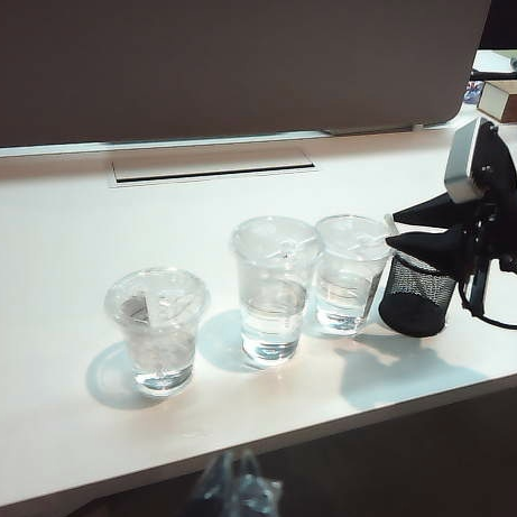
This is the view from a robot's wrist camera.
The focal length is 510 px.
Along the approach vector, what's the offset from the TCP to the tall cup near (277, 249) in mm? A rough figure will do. Something like 378 millimeters.
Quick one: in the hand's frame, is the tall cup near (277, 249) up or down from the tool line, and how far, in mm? It's 143 millimeters down.
